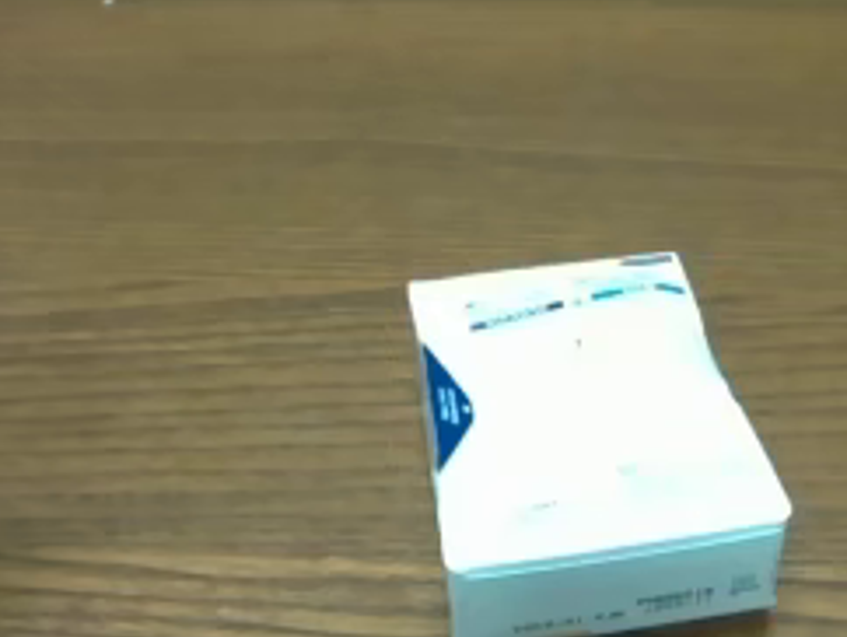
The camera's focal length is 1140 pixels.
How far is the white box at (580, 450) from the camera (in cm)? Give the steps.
Physical span ~ 7.7 cm
Endpoints: (431, 469), (751, 429)
Span in pixels = sqrt((751 - 431)**2 + (469 - 429)**2) = 322 px
Distance = focal length * physical span / span in pixels = 1140 * 7.7 / 322 = 27.3 cm
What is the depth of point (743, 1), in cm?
58.6
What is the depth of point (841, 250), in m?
0.412
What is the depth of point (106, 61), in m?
0.524
